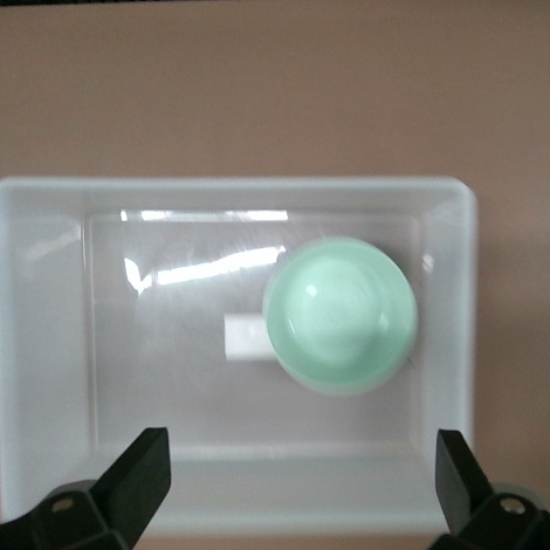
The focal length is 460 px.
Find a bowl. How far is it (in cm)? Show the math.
Pixel: (341, 314)
Opposite edges: (305, 246), (376, 387)
Size in pixels = √((376 - 305)² + (387 - 246)²) = 158 px
Real size ≈ 14.1 cm
Distance = focal length × real size / size in pixels = 460 × 14.1 / 158 = 41.1 cm
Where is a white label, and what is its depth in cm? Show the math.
Pixel: (243, 338)
Opposite edges: (248, 314), (250, 361)
Size in pixels = √((250 - 248)² + (361 - 314)²) = 47 px
Real size ≈ 4.2 cm
Distance = focal length × real size / size in pixels = 460 × 4.2 / 47 = 41.1 cm
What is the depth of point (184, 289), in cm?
39.6
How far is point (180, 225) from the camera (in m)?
0.393
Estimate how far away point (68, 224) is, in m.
0.370
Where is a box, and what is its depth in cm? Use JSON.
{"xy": [23, 351], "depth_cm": 32.2}
